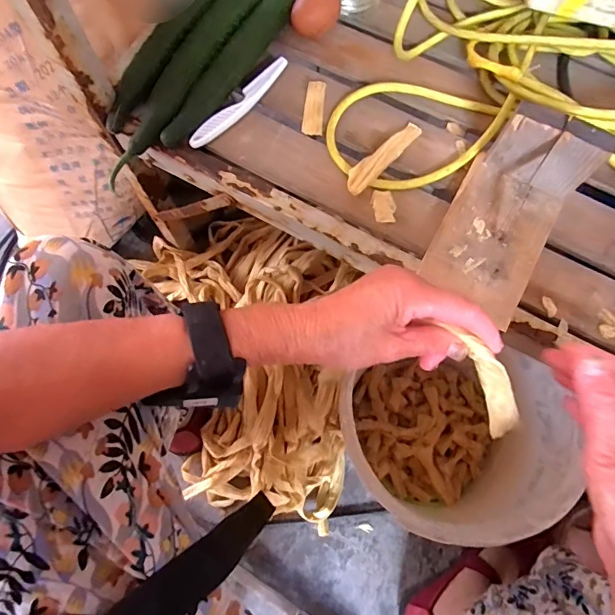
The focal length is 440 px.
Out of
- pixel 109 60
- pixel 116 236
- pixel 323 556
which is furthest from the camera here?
pixel 116 236

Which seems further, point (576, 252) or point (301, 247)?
point (301, 247)

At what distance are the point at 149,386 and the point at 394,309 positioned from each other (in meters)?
0.154

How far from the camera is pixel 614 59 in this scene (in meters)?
0.453

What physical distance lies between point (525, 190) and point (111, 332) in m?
0.360

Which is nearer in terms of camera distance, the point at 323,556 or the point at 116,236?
the point at 323,556

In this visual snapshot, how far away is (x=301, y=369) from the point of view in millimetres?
644

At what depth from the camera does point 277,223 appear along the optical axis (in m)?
0.435

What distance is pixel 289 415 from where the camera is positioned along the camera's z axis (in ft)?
2.101

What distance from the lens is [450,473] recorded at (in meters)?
0.623

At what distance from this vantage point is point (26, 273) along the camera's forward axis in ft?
0.959

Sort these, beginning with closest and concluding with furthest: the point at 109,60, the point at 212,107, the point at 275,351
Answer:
the point at 275,351 → the point at 212,107 → the point at 109,60

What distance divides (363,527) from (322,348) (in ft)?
1.629

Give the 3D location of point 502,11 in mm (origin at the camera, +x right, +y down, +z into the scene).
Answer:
(206, -311, 464)

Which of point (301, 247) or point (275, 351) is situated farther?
point (301, 247)

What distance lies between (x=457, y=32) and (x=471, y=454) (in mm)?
540

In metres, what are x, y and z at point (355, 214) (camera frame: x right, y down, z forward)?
(0.045, -0.087, 0.413)

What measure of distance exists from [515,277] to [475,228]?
0.175 feet

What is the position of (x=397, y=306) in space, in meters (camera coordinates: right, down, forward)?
(0.054, -0.001, 0.264)

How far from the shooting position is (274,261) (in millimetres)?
704

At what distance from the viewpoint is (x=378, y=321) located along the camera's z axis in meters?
0.266

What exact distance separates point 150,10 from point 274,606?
0.783 metres

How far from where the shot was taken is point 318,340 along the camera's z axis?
0.868 ft
